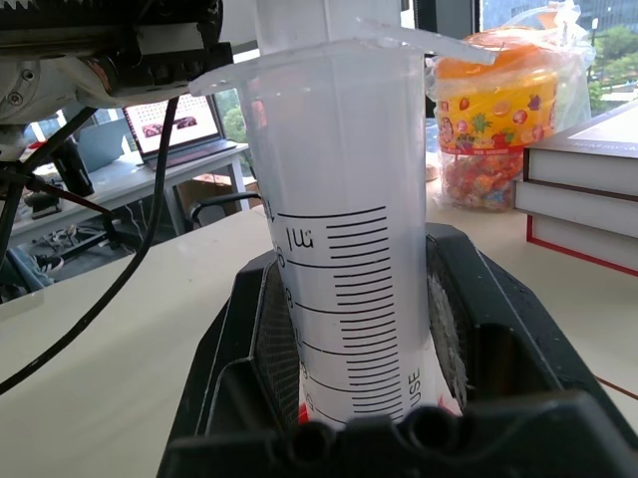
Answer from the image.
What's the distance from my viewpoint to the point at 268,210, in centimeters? The point at 268,210 sits about 7.9 cm away.
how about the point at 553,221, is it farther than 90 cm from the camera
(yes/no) no
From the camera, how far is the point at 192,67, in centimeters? Looks like 11.7 cm.
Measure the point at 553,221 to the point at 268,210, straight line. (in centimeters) ~36.7 cm
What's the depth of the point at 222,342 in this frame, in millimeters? Close to 65 mm.
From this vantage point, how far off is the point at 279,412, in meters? Somewhere near 0.066 m.
